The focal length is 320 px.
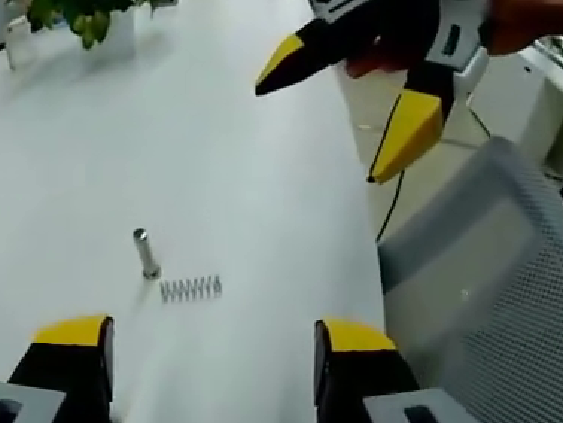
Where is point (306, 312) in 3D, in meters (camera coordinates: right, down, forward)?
(0.023, 0.087, 0.265)

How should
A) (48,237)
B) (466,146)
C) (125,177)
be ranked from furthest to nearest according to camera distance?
1. (466,146)
2. (125,177)
3. (48,237)

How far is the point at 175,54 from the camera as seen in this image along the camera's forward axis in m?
0.640

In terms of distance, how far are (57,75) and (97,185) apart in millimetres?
462

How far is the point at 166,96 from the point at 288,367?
464mm

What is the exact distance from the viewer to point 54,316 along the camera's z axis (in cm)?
21.6

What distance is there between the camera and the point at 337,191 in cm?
37.4

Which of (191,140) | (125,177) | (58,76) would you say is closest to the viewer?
(125,177)

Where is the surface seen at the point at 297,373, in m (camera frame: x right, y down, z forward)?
(0.017, 0.127, 0.227)

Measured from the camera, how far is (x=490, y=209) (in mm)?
231

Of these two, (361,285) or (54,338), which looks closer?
(54,338)

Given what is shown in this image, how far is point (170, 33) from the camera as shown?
76.4 centimetres

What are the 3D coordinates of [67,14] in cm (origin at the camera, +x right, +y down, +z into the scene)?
(-40.7, -38.8, 42.4)

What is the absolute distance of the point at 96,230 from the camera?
288 mm

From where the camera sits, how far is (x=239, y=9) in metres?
1.028

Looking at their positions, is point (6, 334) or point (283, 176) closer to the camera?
point (6, 334)

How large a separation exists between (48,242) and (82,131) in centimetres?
21.6

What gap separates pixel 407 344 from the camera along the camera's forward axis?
28.9 centimetres

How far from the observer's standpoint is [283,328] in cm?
25.2

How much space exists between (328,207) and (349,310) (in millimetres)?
124

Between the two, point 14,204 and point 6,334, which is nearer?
point 6,334

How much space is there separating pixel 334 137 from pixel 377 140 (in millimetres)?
1630

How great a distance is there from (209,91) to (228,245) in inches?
12.99
